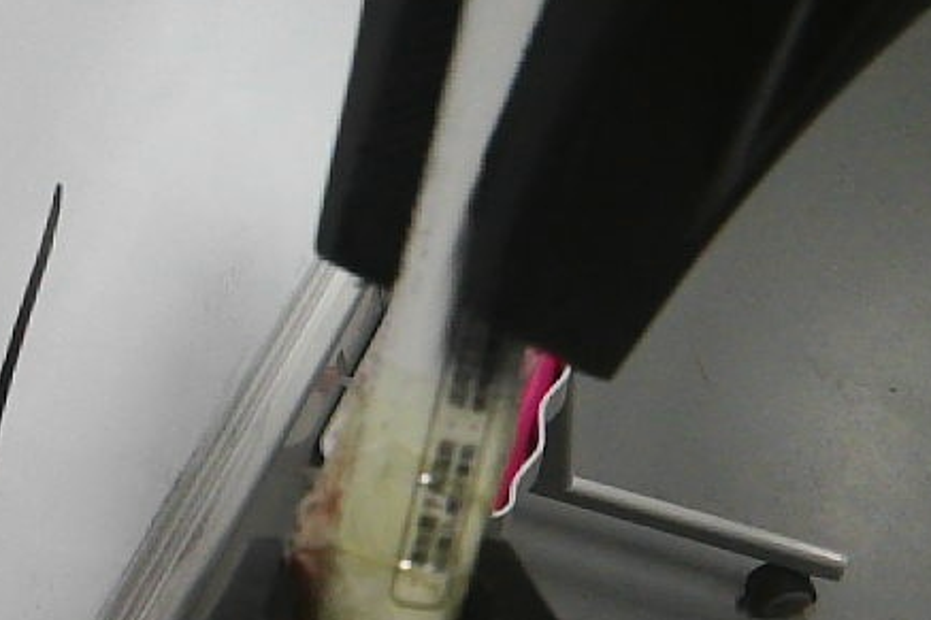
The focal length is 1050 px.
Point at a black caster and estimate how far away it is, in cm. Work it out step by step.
Position in the image: (780, 589)
Endpoints: (770, 619), (787, 566)
Span in pixels = sqrt((787 - 770)^2 + (619 - 566)^2) = 56 px
True span ≈ 5.6 cm
Distance from the camera = focal length * true span / span in pixels = 1050 * 5.6 / 56 = 105.0 cm
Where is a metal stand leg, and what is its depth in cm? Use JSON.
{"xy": [697, 529], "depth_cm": 107.8}
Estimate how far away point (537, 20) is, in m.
0.10
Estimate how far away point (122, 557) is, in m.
0.25
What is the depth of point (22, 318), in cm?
23.7
